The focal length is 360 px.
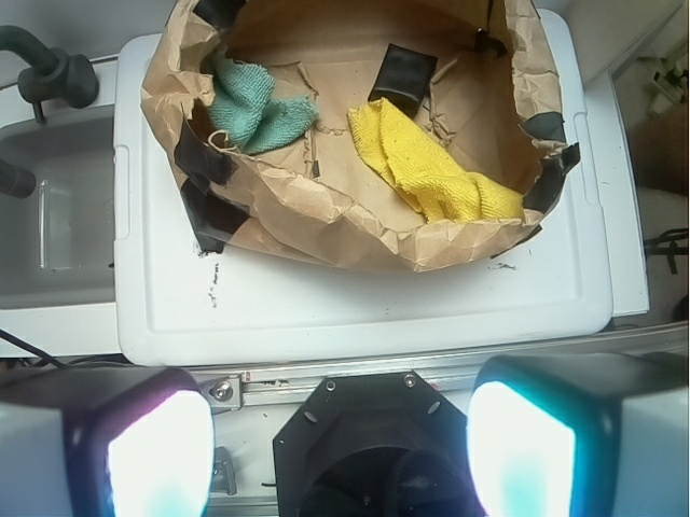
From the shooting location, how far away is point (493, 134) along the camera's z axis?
0.291m

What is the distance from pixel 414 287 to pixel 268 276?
118mm

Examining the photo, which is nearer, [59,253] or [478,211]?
[478,211]

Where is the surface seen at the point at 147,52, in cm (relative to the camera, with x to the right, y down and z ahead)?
(-16.5, -19.3, 30.9)

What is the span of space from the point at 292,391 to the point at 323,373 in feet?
0.096

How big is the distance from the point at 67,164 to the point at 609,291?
0.488 m

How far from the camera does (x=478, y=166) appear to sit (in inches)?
11.46

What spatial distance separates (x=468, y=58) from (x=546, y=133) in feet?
0.484

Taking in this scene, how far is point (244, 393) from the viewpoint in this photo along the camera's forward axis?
0.935 feet

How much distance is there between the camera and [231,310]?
0.291m

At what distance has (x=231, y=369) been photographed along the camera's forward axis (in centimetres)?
28.7

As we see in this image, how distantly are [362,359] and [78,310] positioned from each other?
25.0cm

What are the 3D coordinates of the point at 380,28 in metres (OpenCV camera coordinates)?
(0.044, -0.200, 0.293)

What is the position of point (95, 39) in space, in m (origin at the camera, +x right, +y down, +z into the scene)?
(-0.213, -0.206, 0.301)

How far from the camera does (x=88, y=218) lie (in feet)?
1.010

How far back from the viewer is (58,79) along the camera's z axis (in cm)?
27.6

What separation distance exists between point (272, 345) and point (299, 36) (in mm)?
258

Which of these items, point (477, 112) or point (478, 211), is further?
point (477, 112)

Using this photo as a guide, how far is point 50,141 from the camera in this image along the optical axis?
31.5 cm

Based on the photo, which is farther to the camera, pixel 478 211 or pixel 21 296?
pixel 21 296

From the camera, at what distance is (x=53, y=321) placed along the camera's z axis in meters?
0.301
